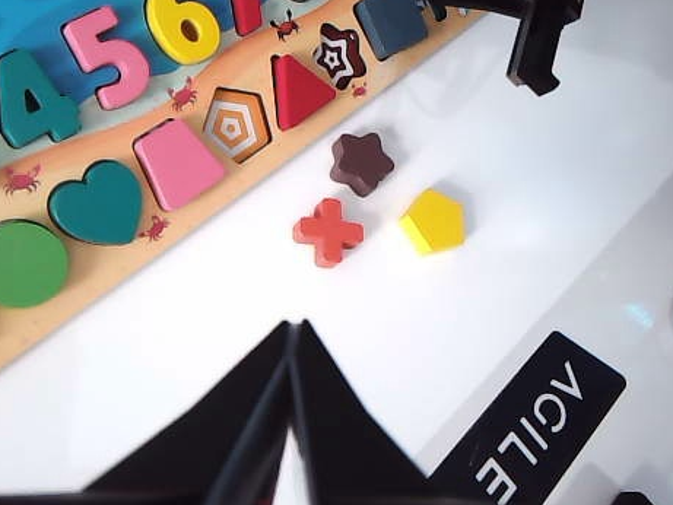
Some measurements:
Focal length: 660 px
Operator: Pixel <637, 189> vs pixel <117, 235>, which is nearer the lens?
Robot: pixel <117, 235>
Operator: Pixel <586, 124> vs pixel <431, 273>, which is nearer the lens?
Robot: pixel <431, 273>
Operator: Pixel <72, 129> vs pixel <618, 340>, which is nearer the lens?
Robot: pixel <72, 129>
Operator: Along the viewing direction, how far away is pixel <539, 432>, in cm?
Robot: 37.3 cm
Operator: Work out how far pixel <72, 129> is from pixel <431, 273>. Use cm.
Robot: 17.8 cm
